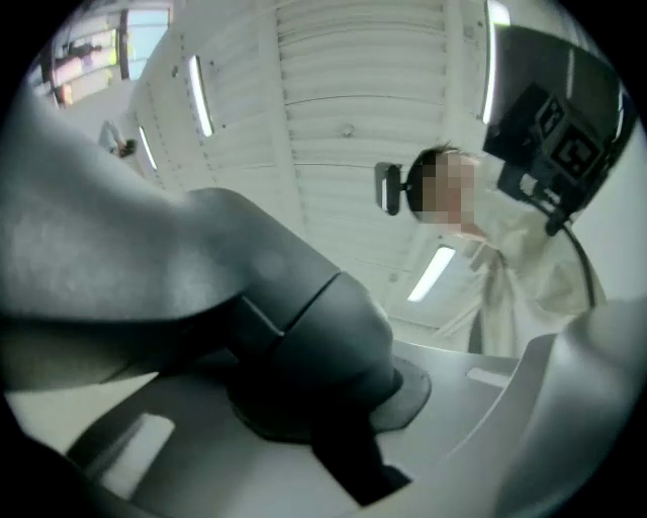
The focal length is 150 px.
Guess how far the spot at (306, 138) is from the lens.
about 1.38 meters
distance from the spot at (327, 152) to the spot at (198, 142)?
about 2.33 meters
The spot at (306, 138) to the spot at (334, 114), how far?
about 0.38 meters
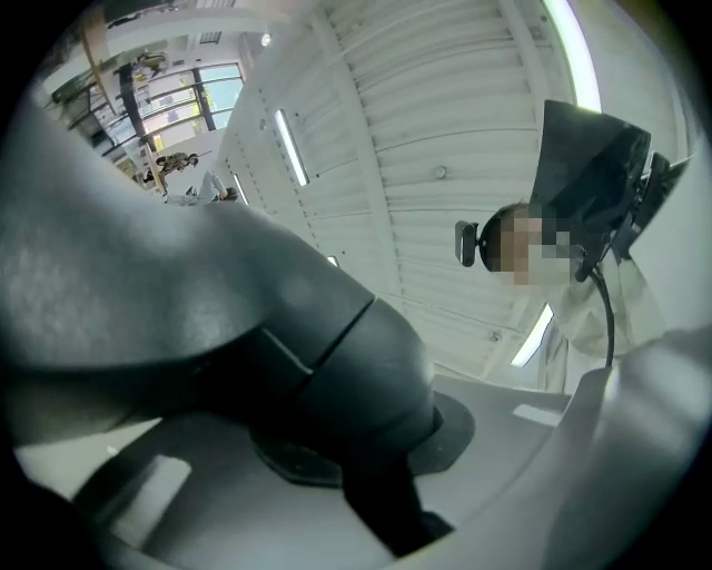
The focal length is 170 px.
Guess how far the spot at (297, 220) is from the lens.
about 3.24 meters
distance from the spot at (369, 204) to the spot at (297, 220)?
about 1.95 meters
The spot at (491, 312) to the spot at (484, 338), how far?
about 0.52 meters
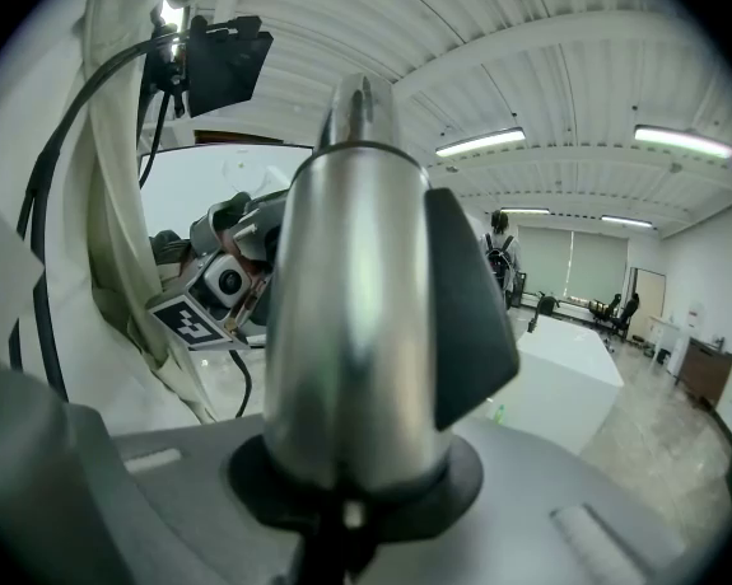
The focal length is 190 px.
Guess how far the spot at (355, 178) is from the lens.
about 0.06 meters
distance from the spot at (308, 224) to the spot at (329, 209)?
about 0.01 meters
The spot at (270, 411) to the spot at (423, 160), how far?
about 3.85 meters
